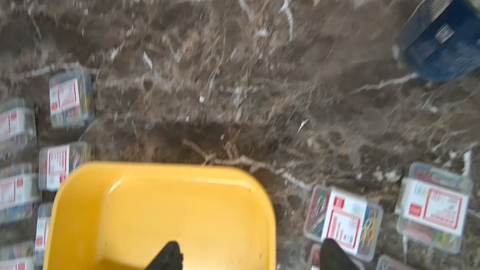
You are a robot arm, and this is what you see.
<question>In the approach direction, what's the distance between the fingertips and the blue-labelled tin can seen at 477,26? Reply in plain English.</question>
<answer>In the pointing direction, the distance still to close between the jaws and the blue-labelled tin can seen at 477,26 is 126 millimeters.</answer>
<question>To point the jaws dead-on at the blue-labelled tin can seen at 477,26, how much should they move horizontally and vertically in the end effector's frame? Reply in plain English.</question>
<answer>In the gripper's frame, pointing the fingers straight at the blue-labelled tin can seen at 477,26 calls for a shift of 171 millimeters to the right and 71 millimeters up.</answer>
